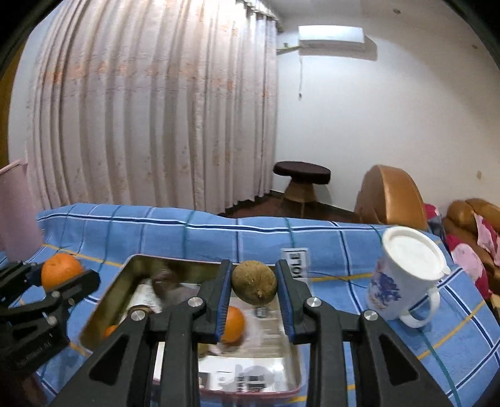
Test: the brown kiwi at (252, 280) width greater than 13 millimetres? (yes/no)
yes

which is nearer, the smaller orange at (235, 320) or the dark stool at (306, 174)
the smaller orange

